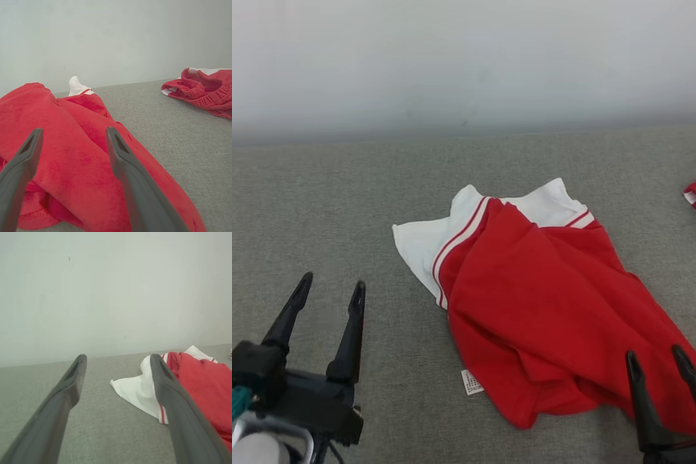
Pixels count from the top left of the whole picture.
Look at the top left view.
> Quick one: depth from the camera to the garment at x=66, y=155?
Roughly 6 inches
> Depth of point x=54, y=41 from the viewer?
Roughly 20 inches
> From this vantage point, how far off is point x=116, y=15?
Roughly 20 inches
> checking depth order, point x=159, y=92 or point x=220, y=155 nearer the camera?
Point x=220, y=155
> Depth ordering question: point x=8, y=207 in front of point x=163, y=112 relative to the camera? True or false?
True
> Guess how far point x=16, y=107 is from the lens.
Roughly 8 inches
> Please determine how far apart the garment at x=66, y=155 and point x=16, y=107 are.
Roughly 5 inches
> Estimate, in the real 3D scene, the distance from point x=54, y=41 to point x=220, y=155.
Roughly 21 inches
